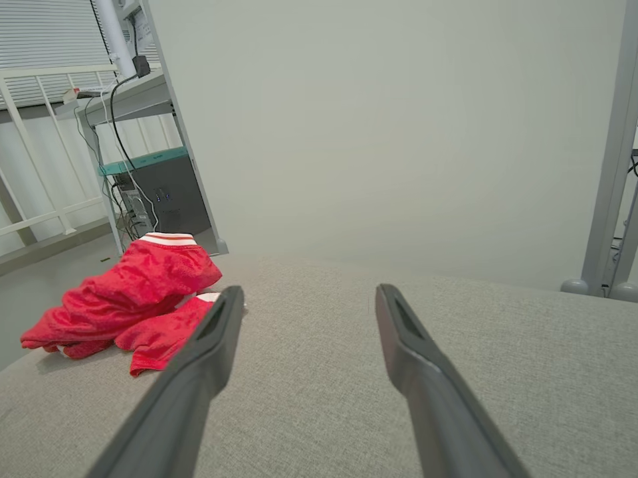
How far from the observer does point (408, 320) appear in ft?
0.305

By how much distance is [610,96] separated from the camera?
17.81 inches

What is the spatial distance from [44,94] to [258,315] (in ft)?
5.539

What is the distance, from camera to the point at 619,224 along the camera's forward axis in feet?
1.670

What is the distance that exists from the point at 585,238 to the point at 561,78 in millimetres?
254

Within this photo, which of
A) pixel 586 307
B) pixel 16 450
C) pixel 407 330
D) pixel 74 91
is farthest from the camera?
pixel 74 91

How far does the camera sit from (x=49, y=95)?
140.5 centimetres

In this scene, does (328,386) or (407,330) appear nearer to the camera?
(407,330)

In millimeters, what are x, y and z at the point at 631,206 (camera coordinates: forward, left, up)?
(493, -468, 48)

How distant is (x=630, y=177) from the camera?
0.480m

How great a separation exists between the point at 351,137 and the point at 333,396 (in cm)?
54.2

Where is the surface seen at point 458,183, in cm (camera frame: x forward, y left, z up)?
(60.4, -25.4, 10.1)

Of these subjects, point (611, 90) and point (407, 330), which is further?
point (611, 90)

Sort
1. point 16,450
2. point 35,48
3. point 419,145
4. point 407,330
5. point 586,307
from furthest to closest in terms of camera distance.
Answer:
point 35,48 > point 419,145 > point 586,307 > point 16,450 > point 407,330

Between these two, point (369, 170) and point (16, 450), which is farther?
point (369, 170)

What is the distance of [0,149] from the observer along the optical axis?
1.312 meters

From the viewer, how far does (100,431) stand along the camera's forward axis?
0.837 feet

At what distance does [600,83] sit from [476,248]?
0.310 m

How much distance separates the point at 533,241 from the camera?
0.577m

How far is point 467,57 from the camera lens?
52.0 centimetres

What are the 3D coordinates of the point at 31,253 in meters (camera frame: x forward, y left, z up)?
(1.404, 1.309, -0.066)

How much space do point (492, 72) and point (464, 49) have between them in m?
0.057

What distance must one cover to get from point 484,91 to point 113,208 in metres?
1.425
